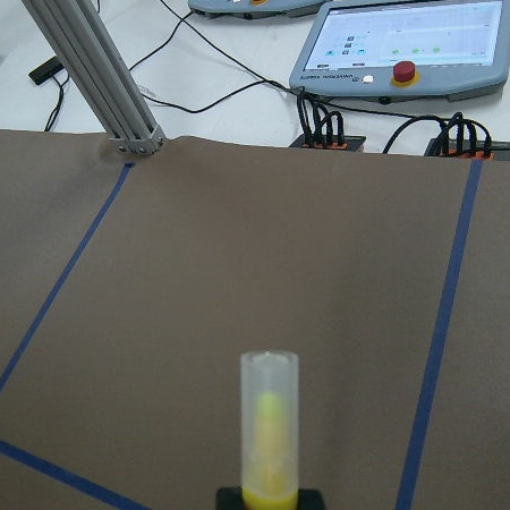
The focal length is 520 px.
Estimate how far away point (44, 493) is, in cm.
45.4
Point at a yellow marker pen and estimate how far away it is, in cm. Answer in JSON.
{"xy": [268, 371], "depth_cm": 15.4}
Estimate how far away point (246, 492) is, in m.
0.14
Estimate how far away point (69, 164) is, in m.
0.72
